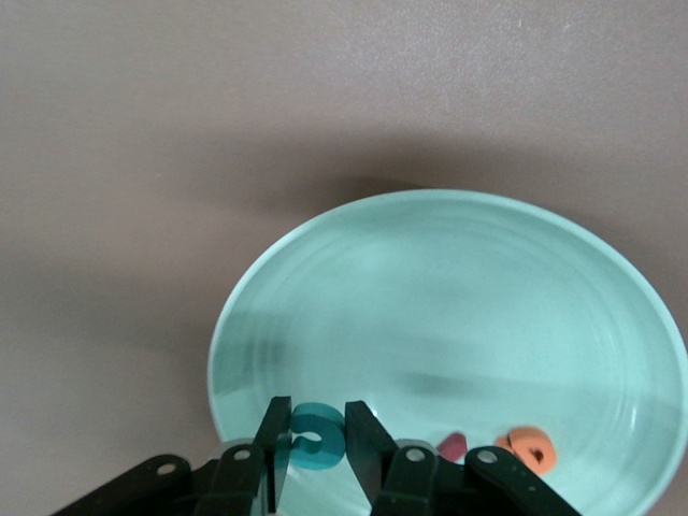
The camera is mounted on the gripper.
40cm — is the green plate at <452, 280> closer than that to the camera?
Yep
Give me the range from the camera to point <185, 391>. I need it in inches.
The camera is 9.0in from point <185, 391>.
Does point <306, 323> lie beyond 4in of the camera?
Yep
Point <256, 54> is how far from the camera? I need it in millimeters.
Looks like 161mm.
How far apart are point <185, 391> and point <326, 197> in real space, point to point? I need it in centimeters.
About 13.8cm.
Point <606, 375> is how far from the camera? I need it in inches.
About 7.0in.
